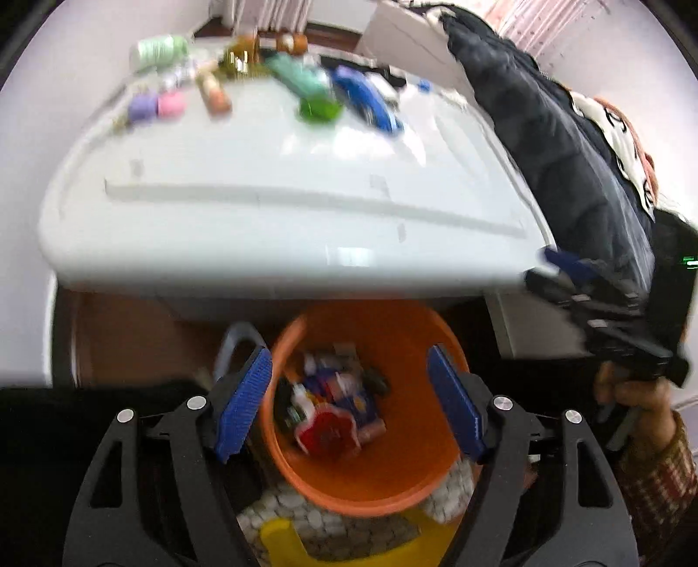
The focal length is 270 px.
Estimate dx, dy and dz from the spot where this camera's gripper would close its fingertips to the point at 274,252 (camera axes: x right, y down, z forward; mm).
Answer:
(-53, -56, 50)

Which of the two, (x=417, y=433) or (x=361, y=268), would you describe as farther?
(x=417, y=433)

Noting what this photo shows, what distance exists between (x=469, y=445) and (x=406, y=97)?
48.3 centimetres

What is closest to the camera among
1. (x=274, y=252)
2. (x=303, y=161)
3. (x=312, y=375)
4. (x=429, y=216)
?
(x=274, y=252)

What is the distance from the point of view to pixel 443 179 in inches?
11.80

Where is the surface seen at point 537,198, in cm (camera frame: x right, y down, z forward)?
(38.0, -17.2, 42.9)

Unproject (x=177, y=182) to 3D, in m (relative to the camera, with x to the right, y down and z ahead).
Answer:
(-0.141, -0.083, 0.175)

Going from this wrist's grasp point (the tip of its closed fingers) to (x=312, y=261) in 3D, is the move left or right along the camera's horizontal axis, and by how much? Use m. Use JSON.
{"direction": "left", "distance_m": 0.027}

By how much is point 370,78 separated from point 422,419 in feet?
1.66

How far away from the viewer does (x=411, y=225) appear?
0.793 feet

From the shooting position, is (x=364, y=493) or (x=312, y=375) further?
(x=312, y=375)

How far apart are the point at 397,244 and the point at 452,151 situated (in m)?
0.23

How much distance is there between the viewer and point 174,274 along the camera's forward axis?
0.496 feet

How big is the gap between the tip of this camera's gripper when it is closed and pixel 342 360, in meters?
0.33

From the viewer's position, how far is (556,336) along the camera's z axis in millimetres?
420

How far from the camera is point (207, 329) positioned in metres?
0.48

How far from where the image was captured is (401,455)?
32.0 centimetres

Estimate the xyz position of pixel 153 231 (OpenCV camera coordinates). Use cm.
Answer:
(-14.2, -3.7, 15.3)

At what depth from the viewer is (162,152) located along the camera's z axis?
179mm

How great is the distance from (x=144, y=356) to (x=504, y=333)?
0.79 metres

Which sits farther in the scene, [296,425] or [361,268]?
[296,425]

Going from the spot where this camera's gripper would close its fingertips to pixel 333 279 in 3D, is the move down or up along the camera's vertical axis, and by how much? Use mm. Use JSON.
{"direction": "up", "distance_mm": 38}

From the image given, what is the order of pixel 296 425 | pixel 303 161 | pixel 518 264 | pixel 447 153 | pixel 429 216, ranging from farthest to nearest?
pixel 296 425 → pixel 447 153 → pixel 518 264 → pixel 429 216 → pixel 303 161

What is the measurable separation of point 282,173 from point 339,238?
7.9cm

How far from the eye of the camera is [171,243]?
0.510ft

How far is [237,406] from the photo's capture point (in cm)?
7.7

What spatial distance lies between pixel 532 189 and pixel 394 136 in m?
0.34
